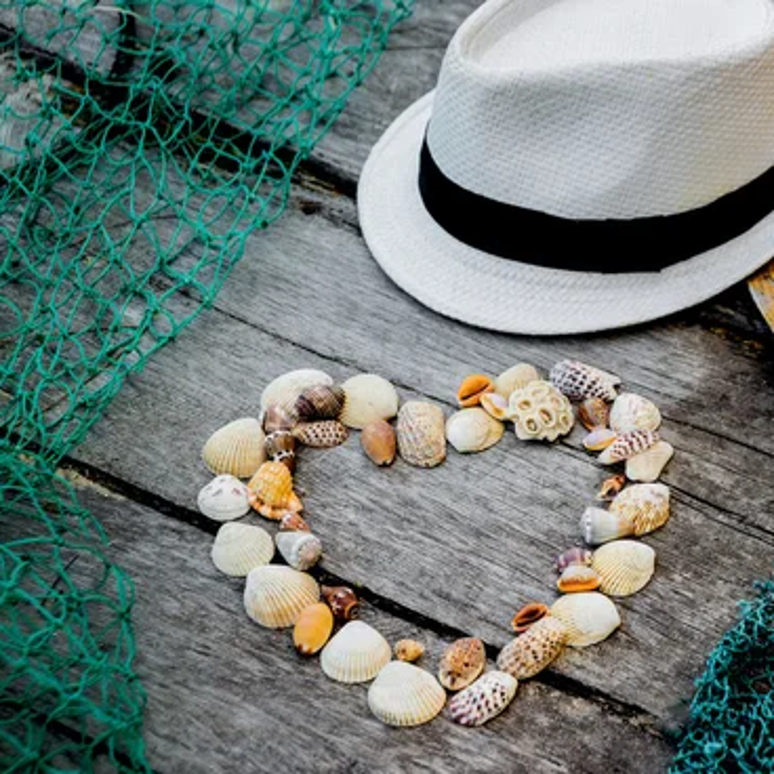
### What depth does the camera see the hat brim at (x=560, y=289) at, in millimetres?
983 millimetres

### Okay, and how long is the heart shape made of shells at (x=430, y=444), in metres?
0.239 metres

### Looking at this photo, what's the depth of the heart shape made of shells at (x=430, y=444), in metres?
0.940 metres

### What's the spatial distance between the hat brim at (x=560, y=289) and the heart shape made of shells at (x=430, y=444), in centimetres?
11.9 centimetres

